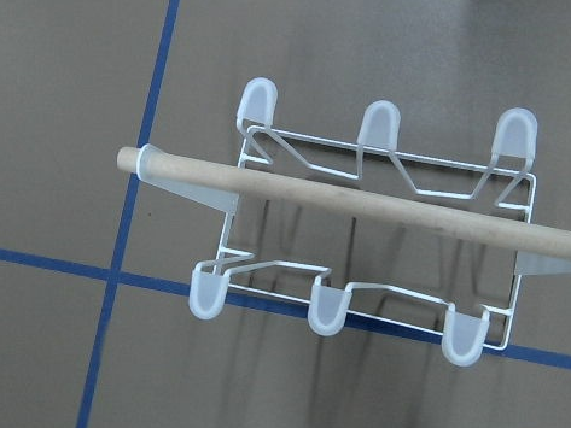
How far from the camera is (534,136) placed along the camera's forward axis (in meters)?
0.270

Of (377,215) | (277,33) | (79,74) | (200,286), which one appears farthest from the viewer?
(79,74)

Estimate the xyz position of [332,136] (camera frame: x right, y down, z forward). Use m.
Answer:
(0.038, -0.063, 0.452)

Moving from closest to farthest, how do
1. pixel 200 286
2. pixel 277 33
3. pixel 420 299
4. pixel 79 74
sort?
pixel 200 286 → pixel 420 299 → pixel 277 33 → pixel 79 74

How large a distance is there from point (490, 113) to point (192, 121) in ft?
0.805

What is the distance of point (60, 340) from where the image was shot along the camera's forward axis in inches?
18.93

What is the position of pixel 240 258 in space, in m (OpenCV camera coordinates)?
(-0.034, 0.034, 0.433)

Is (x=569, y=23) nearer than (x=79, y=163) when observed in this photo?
Yes

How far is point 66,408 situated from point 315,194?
1.074 ft

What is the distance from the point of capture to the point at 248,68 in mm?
476

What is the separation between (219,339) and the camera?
45.2 centimetres

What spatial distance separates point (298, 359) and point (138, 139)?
0.232 m

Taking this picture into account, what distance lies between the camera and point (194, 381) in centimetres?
45.2

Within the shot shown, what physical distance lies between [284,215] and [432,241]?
119mm

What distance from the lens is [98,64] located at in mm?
507

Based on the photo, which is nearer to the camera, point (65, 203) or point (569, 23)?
point (569, 23)

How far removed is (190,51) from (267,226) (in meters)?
0.171

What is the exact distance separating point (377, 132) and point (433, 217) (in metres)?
0.057

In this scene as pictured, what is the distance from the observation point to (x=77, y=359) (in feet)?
1.560

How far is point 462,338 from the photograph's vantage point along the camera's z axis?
10.48 inches

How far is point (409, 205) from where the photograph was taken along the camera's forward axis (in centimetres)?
26.3

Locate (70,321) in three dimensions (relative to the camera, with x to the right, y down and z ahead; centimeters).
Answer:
(-18.2, 9.1, 48.1)
